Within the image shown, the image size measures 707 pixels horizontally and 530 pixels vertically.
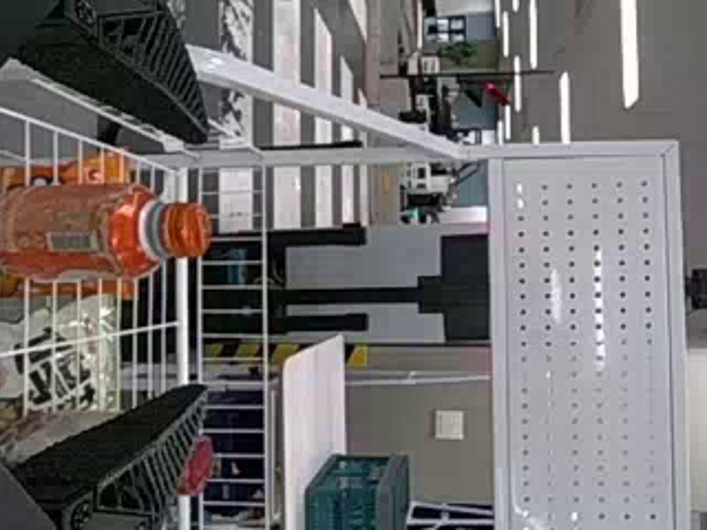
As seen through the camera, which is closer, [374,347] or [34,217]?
[34,217]

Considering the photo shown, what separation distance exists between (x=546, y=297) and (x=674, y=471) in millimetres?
214

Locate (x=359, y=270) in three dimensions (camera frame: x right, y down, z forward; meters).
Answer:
(0.031, 0.026, 2.221)

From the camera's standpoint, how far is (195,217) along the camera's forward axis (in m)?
0.33

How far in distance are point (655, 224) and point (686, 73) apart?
3.19 meters

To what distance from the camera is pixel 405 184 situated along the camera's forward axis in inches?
316.21

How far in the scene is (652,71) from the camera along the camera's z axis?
10.691 ft

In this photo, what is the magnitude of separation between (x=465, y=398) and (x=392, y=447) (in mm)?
399

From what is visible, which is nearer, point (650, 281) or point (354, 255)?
point (650, 281)

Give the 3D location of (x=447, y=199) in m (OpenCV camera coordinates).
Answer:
(1.570, -1.081, 7.842)

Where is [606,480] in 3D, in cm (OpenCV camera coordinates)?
(25.4, 21.7, 45.7)

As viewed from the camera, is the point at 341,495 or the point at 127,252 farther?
the point at 341,495

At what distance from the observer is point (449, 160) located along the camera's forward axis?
495 millimetres

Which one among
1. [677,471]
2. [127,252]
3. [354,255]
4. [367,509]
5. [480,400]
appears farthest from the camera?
[354,255]

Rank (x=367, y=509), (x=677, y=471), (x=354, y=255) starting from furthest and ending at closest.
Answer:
(x=354, y=255)
(x=367, y=509)
(x=677, y=471)

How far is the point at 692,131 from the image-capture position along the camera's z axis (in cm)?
270.5

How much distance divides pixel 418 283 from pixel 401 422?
0.98 m

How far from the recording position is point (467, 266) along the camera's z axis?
1.42m

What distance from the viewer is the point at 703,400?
6.090 ft

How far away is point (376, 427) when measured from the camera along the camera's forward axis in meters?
2.17

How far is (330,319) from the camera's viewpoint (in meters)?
1.73

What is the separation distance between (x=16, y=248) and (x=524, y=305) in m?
0.42

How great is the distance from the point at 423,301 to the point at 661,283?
95.0cm
